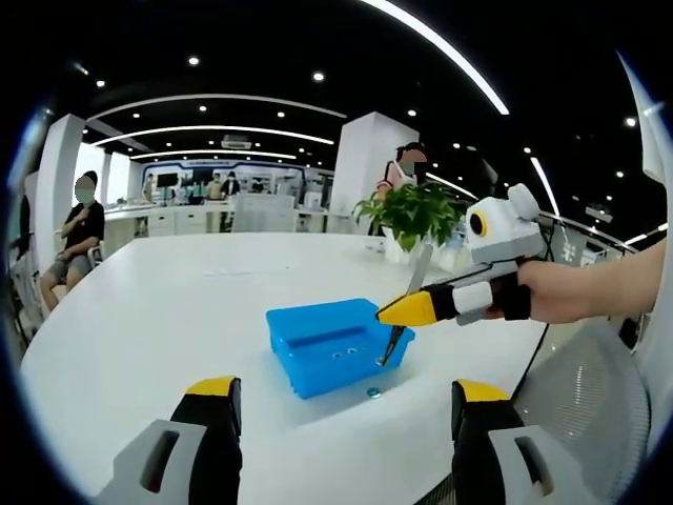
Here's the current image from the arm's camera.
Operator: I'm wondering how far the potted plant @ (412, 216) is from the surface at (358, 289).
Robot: approximately 33.1 cm
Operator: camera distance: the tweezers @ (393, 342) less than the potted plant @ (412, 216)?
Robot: yes
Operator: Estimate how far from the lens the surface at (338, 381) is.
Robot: approximately 22.8 cm
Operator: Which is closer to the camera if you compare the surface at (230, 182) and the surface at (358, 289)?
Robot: the surface at (358, 289)
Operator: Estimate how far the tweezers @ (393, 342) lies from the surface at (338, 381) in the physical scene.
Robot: approximately 8.4 cm
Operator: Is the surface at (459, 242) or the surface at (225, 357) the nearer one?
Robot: the surface at (225, 357)
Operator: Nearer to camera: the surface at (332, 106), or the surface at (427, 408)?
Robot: the surface at (427, 408)
